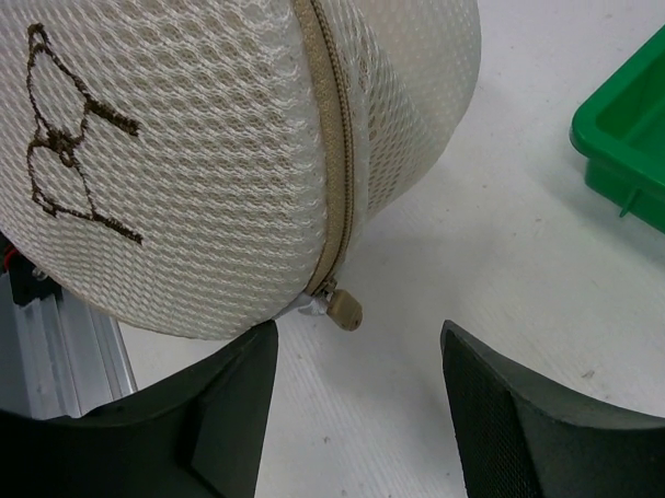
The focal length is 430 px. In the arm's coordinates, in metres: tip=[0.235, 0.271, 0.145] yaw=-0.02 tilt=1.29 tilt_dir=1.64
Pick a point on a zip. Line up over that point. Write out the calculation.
Zip: pixel (330, 82)
Spot straight below the gripper: (355, 321)
Error right in the image ≈ 0.016 m, ignoring height (the point only appears left of the landing spot because of the viewpoint)
Error up in the image ≈ 0.032 m
Image right, in the arm's axes = (cos(yaw), sin(yaw)) = (cos(-0.02), sin(-0.02)) = (1.000, -0.020)
Image up, in the arm's axes = (-sin(yaw), cos(yaw)) = (0.020, 1.000)
Move = error right * image right + error up * image up = 0.016 * (1.000, -0.020) + 0.032 * (0.020, 1.000) = (0.017, 0.032) m
Goal = tip + move = (0.235, 0.271) + (0.017, 0.032) = (0.252, 0.303) m
Length of the move = sqrt(0.017^2 + 0.032^2) = 0.036 m
Already lined up (within 0.02 m)? 0.036 >= 0.02, so no
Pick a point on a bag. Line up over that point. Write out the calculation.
Bag: pixel (203, 152)
Spot straight below the gripper: (355, 321)
Error right in the image ≈ -0.015 m
Error up in the image ≈ 0.022 m
Image right, in the arm's axes = (cos(yaw), sin(yaw)) = (cos(-0.02), sin(-0.02)) = (1.000, -0.020)
Image up, in the arm's axes = (-sin(yaw), cos(yaw)) = (0.020, 1.000)
Move = error right * image right + error up * image up = -0.015 * (1.000, -0.020) + 0.022 * (0.020, 1.000) = (-0.015, 0.022) m
Goal = tip + move = (0.235, 0.271) + (-0.015, 0.022) = (0.220, 0.293) m
Length of the move = sqrt((-0.015)^2 + 0.022^2) = 0.027 m
Already lined up (within 0.02 m)? 0.027 >= 0.02, so no
